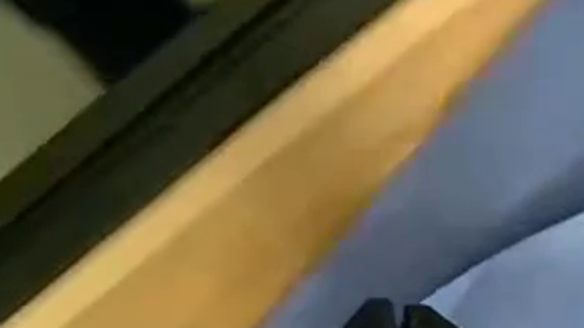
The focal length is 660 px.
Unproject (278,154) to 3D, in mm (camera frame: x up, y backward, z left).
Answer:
(1, -118, 2)

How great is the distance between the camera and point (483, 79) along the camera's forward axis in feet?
0.380

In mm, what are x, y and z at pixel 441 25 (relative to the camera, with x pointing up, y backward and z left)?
(24, -113, -26)

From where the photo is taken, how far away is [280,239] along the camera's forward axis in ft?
0.393

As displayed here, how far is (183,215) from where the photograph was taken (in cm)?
12.0

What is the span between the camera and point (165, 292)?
122mm

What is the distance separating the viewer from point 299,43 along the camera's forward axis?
118mm

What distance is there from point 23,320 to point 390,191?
0.072 m

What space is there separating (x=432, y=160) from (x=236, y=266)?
0.133 feet

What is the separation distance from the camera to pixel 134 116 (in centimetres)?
12.1

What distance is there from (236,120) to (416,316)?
4.8 centimetres

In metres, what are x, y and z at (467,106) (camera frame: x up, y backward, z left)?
(0.010, -0.116, -0.031)

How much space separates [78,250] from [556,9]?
97mm

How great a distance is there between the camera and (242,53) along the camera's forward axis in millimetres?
119

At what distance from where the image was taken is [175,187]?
121 millimetres

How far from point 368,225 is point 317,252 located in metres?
0.011

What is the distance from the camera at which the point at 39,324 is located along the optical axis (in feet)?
0.404
